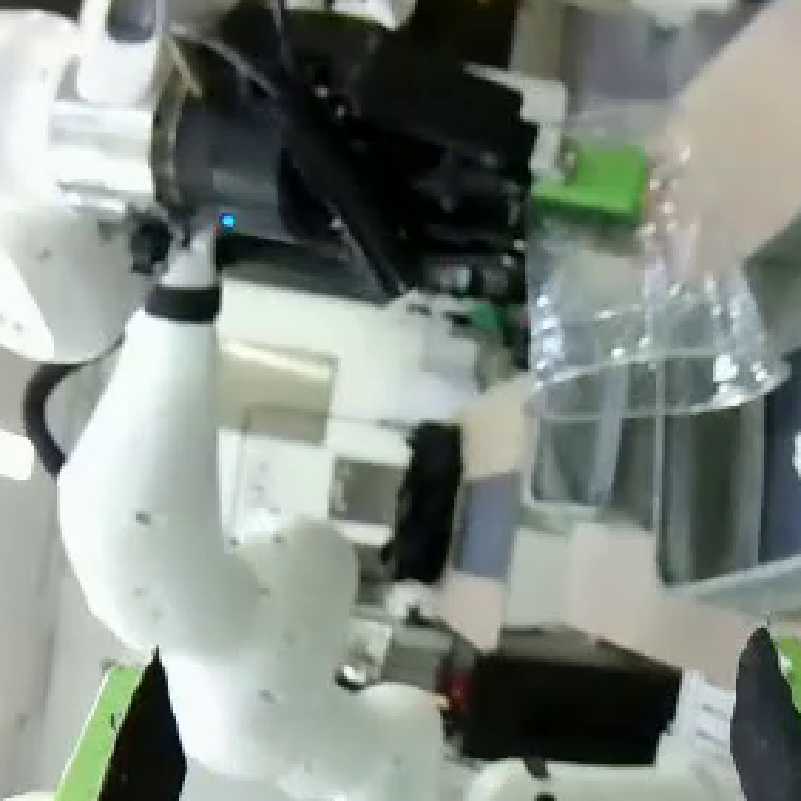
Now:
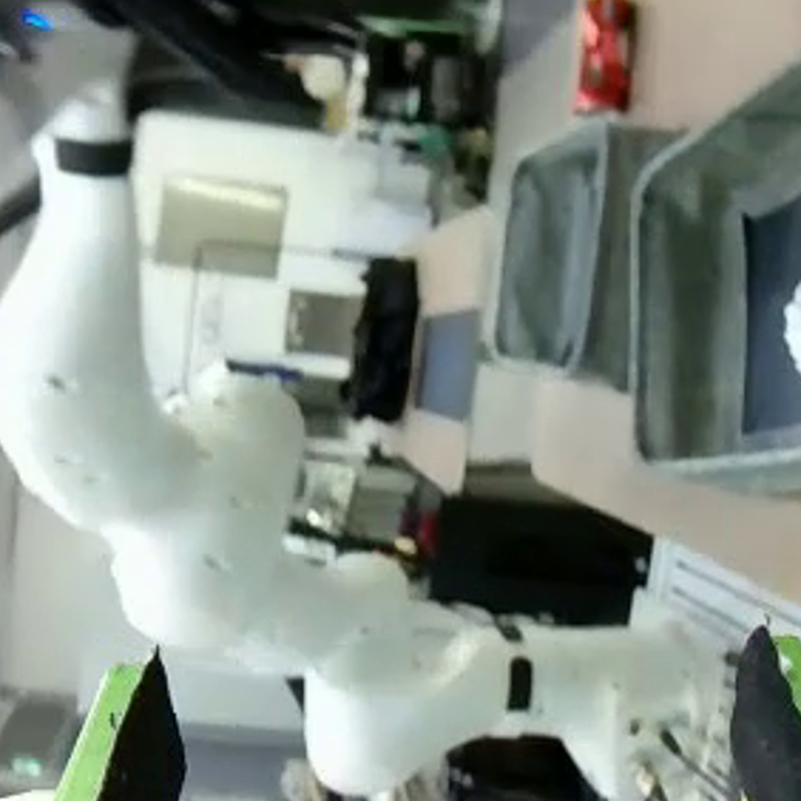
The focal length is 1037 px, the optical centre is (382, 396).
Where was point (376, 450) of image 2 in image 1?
[414, 611]
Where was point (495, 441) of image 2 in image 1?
[531, 607]
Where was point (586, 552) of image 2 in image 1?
[616, 712]
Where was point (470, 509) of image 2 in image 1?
[504, 666]
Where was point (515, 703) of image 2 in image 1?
out of view
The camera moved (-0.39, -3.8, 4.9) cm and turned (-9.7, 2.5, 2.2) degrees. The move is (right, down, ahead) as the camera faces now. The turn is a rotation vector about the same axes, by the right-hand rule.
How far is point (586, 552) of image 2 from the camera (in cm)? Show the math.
Same point in image 1: (616, 712)
Lens distortion: too large to triangulate
Depth by eye ≈ 217.2 cm
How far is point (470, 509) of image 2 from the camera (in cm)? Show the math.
Same point in image 1: (504, 666)
Lens distortion: too large to triangulate
Depth by eye ≈ 212.8 cm
